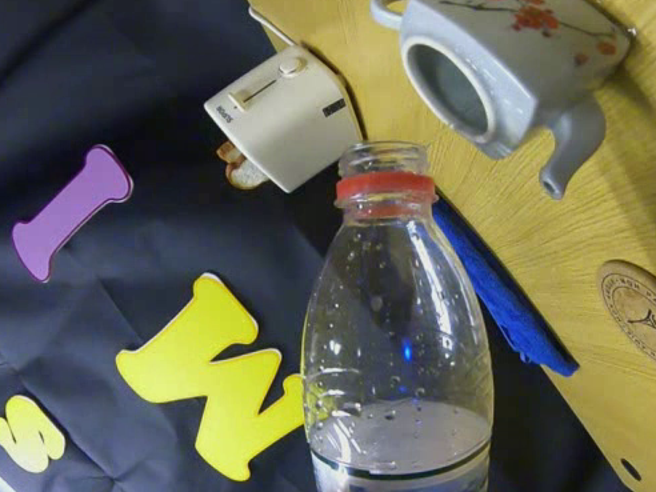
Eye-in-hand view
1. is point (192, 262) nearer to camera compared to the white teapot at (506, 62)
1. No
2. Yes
1. No
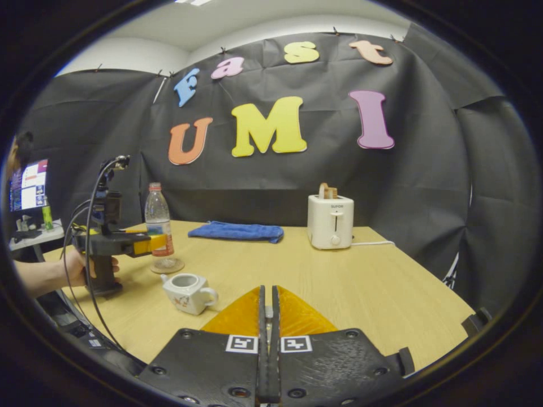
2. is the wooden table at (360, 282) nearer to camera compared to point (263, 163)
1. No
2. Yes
2. Yes
